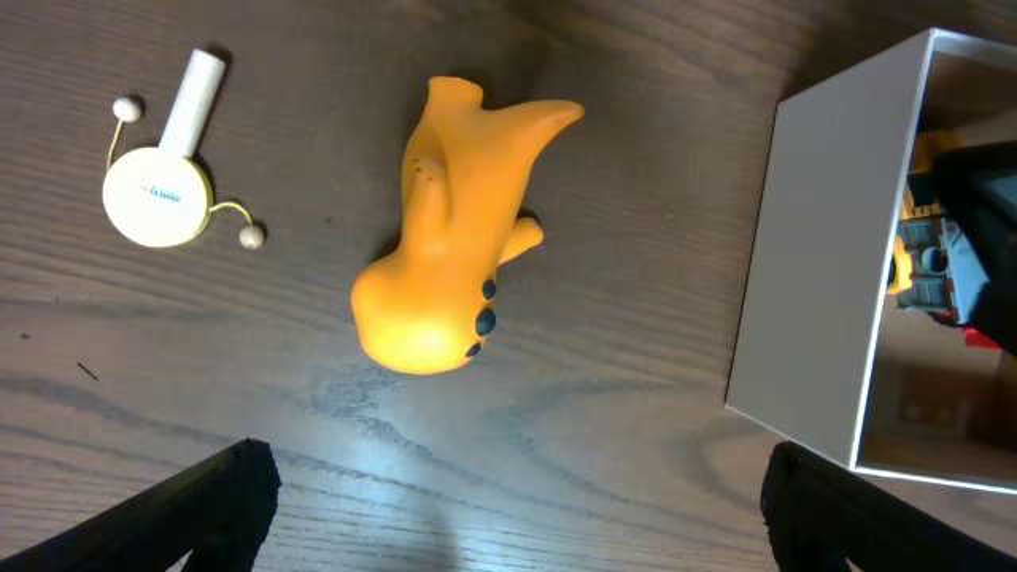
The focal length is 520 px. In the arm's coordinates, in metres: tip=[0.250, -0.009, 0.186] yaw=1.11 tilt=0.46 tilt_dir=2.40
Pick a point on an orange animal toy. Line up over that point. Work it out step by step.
Orange animal toy: pixel (425, 288)
Where the gripper would land: (466, 356)
Error right in the picture ≈ -0.019 m
Error up in the picture ≈ 0.031 m
Picture right, in the arm's axes = (cos(yaw), sin(yaw)) = (cos(1.11), sin(1.11)) = (0.445, 0.896)
Picture up, in the arm's axes = (-sin(yaw), cos(yaw)) = (-0.896, 0.445)
Move = error right × picture right + error up × picture up = -0.019 × (0.445, 0.896) + 0.031 × (-0.896, 0.445) = (-0.036, -0.003) m
Target = tip + move = (0.250, -0.009) + (-0.036, -0.003) = (0.214, -0.012) m
Distance to move = √((-0.036)² + (-0.003)²) = 0.036 m
Lined up to begin with (within 0.02 m)? 0.036 ≥ 0.02, so no
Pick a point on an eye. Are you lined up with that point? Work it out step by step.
Eye: pixel (485, 318)
Where the gripper would land: (466, 356)
Error right in the picture ≈ 0.008 m
Error up in the picture ≈ 0.017 m
Picture right, in the arm's axes = (cos(yaw), sin(yaw)) = (cos(1.11), sin(1.11)) = (0.445, 0.896)
Picture up, in the arm's axes = (-sin(yaw), cos(yaw)) = (-0.896, 0.445)
Move = error right × picture right + error up × picture up = 0.008 × (0.445, 0.896) + 0.017 × (-0.896, 0.445) = (-0.012, 0.015) m
Target = tip + move = (0.250, -0.009) + (-0.012, 0.015) = (0.238, 0.006) m
Distance to move = √((-0.012)² + 0.015²) = 0.019 m
Lined up (within 0.02 m)? 0.019 < 0.02, so yes
